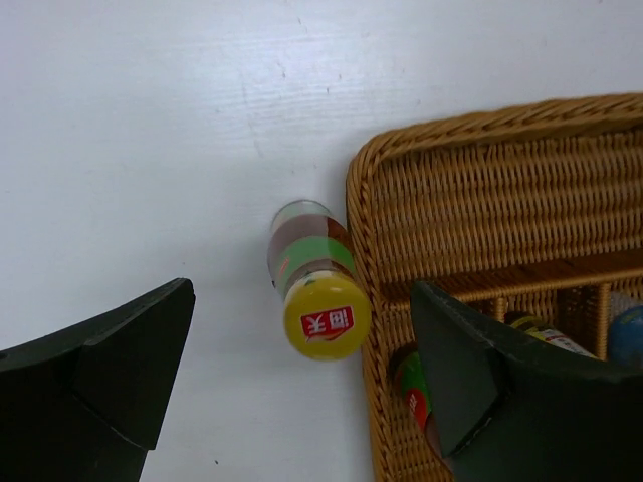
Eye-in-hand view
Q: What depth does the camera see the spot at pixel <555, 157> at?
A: approx. 0.324 meters
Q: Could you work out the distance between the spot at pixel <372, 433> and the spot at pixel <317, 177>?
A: approx. 0.207 meters
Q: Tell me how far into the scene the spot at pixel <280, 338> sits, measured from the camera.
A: approx. 0.346 meters
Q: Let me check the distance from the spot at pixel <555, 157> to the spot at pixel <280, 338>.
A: approx. 0.277 meters
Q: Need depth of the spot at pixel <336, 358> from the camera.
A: approx. 0.147 meters
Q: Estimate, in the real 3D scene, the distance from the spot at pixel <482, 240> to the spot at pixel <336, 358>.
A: approx. 0.236 meters
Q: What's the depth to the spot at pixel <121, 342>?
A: approx. 0.096 meters
